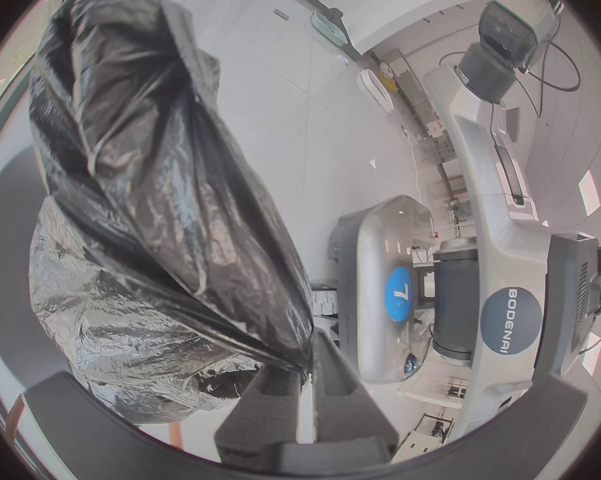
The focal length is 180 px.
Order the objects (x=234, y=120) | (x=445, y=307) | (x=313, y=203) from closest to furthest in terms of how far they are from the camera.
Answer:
1. (x=445, y=307)
2. (x=234, y=120)
3. (x=313, y=203)

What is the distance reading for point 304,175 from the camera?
52.0cm

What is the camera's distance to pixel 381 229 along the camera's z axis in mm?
327

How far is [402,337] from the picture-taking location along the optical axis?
283 mm

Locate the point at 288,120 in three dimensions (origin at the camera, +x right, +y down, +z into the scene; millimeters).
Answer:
(-40, -398, 518)

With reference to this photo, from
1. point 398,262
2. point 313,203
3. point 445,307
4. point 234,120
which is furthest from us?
point 313,203

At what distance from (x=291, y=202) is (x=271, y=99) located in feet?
1.214

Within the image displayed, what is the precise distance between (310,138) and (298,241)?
1.235ft

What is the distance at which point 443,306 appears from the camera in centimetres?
24.0

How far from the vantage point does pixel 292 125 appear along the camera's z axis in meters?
0.525

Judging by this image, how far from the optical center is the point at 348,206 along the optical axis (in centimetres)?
63.4

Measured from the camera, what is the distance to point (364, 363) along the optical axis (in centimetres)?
26.6

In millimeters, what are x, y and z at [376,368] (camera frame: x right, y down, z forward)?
(140, 239, 266)

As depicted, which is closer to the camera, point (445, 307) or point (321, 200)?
point (445, 307)

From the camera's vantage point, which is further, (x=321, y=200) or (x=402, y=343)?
(x=321, y=200)

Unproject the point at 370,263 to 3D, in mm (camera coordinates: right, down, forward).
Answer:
(120, 41, 290)

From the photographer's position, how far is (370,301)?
0.903 feet

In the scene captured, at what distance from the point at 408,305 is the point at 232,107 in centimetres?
64.0

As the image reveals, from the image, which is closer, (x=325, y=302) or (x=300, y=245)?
(x=325, y=302)

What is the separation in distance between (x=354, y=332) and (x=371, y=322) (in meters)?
0.034

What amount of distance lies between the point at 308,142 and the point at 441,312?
604 mm

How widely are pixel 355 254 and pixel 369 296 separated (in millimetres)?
75

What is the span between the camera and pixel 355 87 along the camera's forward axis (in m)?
0.991
